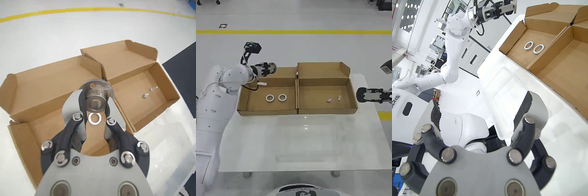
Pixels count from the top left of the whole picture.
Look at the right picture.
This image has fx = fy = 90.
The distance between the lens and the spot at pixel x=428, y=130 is 72mm.
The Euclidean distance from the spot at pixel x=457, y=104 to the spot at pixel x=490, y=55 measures 2540mm.
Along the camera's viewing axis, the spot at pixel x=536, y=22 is 449mm out.
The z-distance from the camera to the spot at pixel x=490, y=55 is 814mm.
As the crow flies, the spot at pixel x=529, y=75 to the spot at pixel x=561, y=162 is 352mm.
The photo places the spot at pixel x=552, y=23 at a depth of 370mm.
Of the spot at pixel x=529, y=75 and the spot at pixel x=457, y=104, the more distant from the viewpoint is the spot at pixel x=457, y=104.
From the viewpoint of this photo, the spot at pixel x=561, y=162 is 269mm away.
